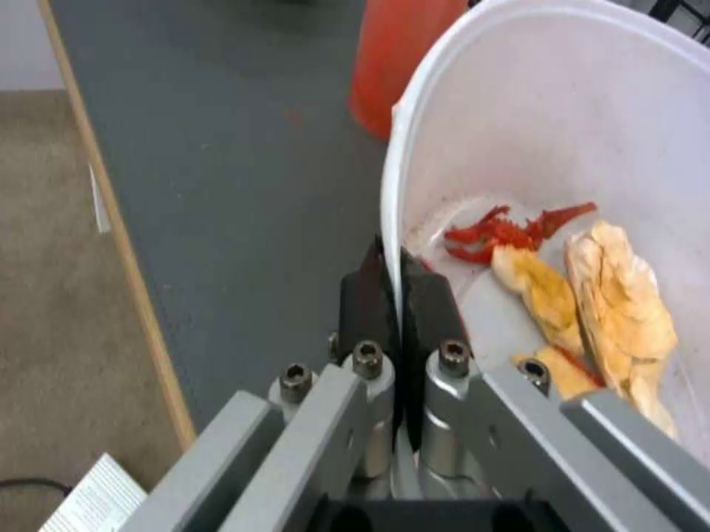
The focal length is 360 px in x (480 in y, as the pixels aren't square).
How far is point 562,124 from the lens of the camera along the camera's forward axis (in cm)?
21.2

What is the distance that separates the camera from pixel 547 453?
6.3 cm

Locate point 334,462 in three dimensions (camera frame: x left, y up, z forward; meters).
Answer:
(0.004, -0.030, 0.071)

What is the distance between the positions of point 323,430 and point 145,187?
8.52 inches

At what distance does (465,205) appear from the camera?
0.745 feet

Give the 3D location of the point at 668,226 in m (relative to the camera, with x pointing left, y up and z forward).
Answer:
(-0.186, 0.016, 0.212)

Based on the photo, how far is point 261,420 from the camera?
0.244 feet

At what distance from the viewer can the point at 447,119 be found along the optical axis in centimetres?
18.7

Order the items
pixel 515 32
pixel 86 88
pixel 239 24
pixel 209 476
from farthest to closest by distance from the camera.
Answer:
pixel 239 24, pixel 86 88, pixel 515 32, pixel 209 476

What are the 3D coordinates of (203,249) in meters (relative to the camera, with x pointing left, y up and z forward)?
(0.095, 0.007, 0.223)

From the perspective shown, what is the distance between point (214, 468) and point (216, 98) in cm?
27.2

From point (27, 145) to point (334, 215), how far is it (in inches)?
50.60

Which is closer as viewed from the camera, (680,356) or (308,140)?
(680,356)

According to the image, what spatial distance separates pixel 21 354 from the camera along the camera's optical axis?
2.680ft

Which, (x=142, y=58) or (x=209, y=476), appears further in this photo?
(x=142, y=58)

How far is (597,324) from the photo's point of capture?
205mm

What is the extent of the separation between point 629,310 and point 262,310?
0.696 feet

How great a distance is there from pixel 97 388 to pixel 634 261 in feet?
3.344

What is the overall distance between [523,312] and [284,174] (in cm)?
18.2

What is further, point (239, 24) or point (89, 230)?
point (89, 230)

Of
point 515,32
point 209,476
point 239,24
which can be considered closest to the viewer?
point 209,476

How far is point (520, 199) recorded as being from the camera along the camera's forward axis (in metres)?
0.235

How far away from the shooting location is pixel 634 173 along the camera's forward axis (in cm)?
21.2
